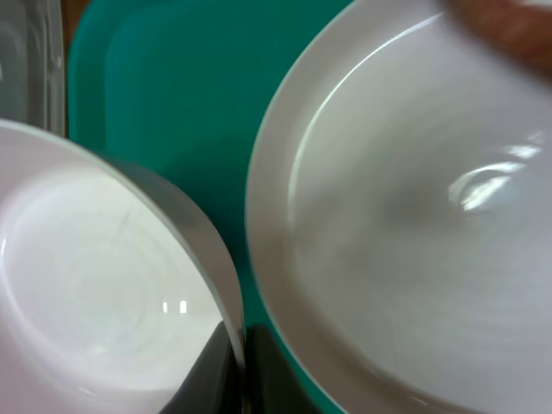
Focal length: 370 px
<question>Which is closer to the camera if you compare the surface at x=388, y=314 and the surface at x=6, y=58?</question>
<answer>Checking the surface at x=388, y=314 against the surface at x=6, y=58, the one with less depth is the surface at x=388, y=314.</answer>
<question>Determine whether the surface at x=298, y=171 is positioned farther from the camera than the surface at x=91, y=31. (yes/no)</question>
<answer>no</answer>
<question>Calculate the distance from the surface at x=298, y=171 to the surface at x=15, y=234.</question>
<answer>distance from the surface at x=298, y=171 to the surface at x=15, y=234 is roughly 11.0 cm</answer>
